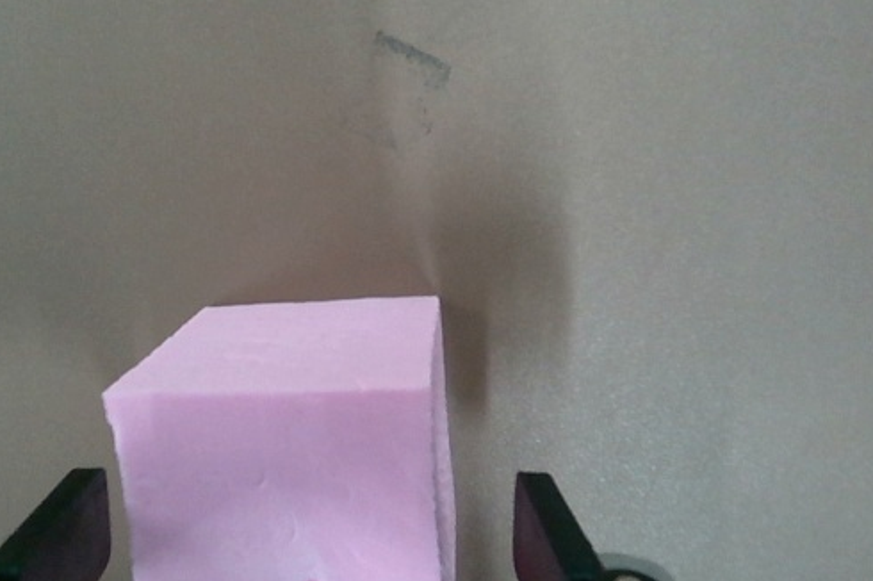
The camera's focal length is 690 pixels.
<question>In the wrist camera image, what side-to-side and up-down translation aligns the tool tip with the pink block at 289,441?
1: 0.1 cm to the left / 3.3 cm up
2: 0.1 cm to the left / 3.3 cm down</question>
<answer>1</answer>
<question>What's the depth to the pink block at 289,441?
1: 54.8 cm
2: 32.9 cm
3: 19.8 cm
4: 11.9 cm</question>
<answer>4</answer>
